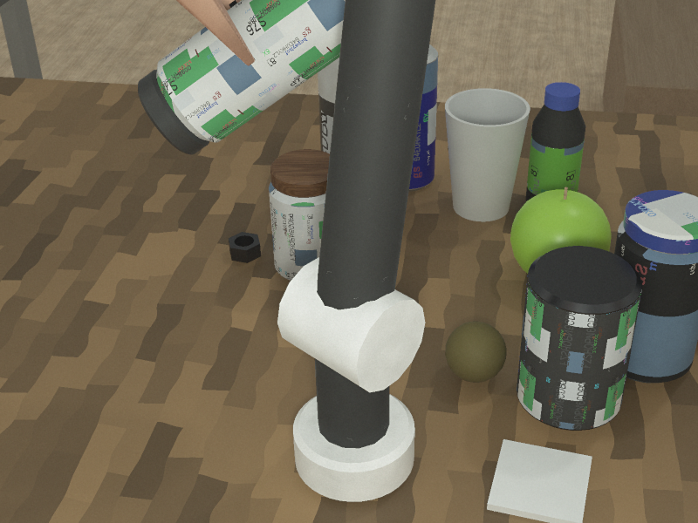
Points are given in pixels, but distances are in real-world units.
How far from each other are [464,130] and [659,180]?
228mm

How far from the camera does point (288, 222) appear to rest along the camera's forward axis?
2.700 feet

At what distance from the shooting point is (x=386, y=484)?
66.0cm

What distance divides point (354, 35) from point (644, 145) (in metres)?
0.593

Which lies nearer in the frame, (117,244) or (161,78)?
(161,78)

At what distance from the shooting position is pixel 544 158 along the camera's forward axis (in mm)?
915

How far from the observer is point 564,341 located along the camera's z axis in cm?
66.9

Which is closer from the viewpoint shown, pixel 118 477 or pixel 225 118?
pixel 225 118

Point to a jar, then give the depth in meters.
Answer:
(297, 208), 0.812 meters

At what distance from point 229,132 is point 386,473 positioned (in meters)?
0.239

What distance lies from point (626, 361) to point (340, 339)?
215 mm

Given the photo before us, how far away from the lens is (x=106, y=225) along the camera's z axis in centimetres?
94.2

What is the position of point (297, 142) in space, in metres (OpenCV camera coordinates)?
(-0.053, -0.123, 1.063)

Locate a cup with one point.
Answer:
[484, 150]

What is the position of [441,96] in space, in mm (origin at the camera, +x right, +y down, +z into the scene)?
(278, -500, 3124)

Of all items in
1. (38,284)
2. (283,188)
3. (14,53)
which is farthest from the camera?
(14,53)

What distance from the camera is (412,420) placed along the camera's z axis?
0.681 m

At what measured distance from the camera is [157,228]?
3.070ft

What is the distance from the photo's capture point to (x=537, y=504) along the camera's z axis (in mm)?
655
